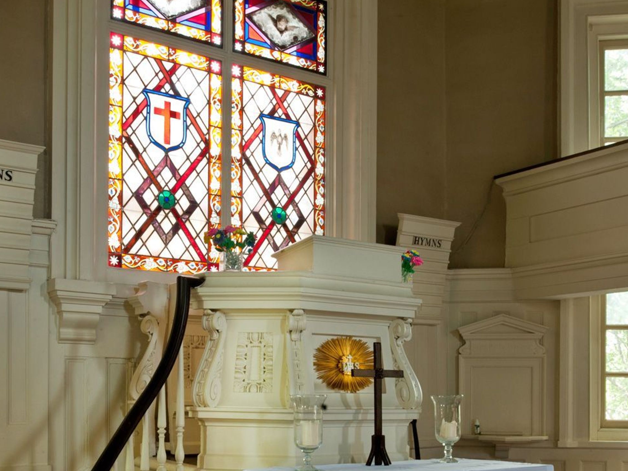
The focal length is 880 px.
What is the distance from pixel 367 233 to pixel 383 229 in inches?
10.1

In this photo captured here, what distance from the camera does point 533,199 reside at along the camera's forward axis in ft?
19.6

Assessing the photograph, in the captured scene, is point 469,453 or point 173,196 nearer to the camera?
point 173,196

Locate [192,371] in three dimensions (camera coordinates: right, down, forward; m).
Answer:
(-0.66, 0.75, 4.79)

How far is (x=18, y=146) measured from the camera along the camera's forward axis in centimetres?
448

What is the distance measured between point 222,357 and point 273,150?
7.45 feet

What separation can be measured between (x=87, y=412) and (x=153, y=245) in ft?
3.51

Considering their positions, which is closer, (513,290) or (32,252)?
(32,252)

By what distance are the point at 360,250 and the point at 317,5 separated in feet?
8.74

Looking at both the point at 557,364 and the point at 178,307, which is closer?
the point at 178,307

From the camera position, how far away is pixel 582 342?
590cm

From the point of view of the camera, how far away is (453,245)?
6.40m

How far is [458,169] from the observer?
6.51 meters

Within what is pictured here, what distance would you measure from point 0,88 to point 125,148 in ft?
2.57

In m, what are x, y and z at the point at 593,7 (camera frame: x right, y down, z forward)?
(1.95, -1.59, 6.30)

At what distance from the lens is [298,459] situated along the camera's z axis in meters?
3.76

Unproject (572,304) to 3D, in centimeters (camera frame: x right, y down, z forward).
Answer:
(173, 46, 592)

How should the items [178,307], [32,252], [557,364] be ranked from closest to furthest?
[178,307]
[32,252]
[557,364]

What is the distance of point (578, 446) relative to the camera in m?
5.79

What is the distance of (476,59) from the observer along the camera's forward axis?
21.6 ft

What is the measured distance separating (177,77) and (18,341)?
196 centimetres

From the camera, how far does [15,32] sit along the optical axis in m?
4.79

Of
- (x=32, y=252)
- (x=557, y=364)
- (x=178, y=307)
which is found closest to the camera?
(x=178, y=307)
